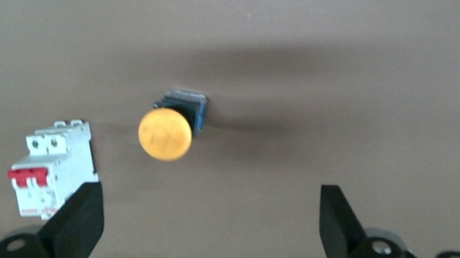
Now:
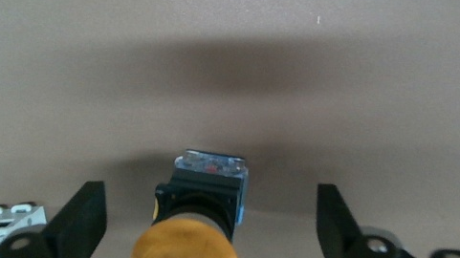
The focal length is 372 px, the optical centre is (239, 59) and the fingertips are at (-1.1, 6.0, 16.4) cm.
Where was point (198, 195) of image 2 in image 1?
[176, 106]
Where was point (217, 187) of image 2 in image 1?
[186, 105]
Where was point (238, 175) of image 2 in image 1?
[199, 101]
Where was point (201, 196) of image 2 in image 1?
[177, 106]
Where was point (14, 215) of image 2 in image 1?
[73, 126]
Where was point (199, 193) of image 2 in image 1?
[176, 107]
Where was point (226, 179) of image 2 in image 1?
[192, 103]
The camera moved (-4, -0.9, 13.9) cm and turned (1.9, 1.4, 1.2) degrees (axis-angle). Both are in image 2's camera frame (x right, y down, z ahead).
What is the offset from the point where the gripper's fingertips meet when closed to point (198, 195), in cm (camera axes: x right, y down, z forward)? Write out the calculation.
Match in image 1: (176, 106)
Lens distortion: small
With the camera's turn undone = (176, 106) rotated by (-1.9, -1.4, -1.2) degrees = (167, 120)
Disparity in y = 120 - 195 = -75 px
Pixels from centre = 120 - 59 = 61 px
Depth = (focal length × move down - pixels from centre × move ahead) / disparity = (372 × (-0.9) - 61 × 13.9) / (-75) = (-334.8 - 847.9) / (-75) = -1182.7 / (-75) = 15.8 cm
Right of the camera = (x - centre x) × depth / focal length = (198 - 239) × 15.8 / 372 = -1.7 cm
Down from the camera = (y - centre y) × depth / focal length = (195 - 59) × 15.8 / 372 = 5.8 cm
Offset = (right, down, depth) - fingertips = (-1.7, 5.8, 15.8) - (-1.1, 6.0, 16.4) = (-0.6, -0.2, -0.6) cm
Between the fingers? yes
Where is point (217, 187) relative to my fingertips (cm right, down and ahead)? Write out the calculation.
Match in image 1: (186, 105)
Lens distortion: small
With the camera's turn undone = (186, 105) rotated by (-1.9, -1.4, -1.2) degrees = (178, 119)
Disparity in y = 119 - 187 = -68 px
Pixels from centre = 119 - 59 = 60 px
Depth = (focal length × move down - pixels from centre × move ahead) / disparity = (372 × (-0.9) - 60 × 13.9) / (-68) = (-334.8 - 834) / (-68) = -1168.8 / (-68) = 17.2 cm
Right of the camera = (x - centre x) × depth / focal length = (217 - 239) × 17.2 / 372 = -1.0 cm
Down from the camera = (y - centre y) × depth / focal length = (187 - 59) × 17.2 / 372 = 5.9 cm
Offset = (right, down, depth) - fingertips = (-1.0, 5.9, 17.2) - (-1.1, 6.0, 16.4) = (0.1, -0.1, 0.8) cm
Between the fingers? maybe
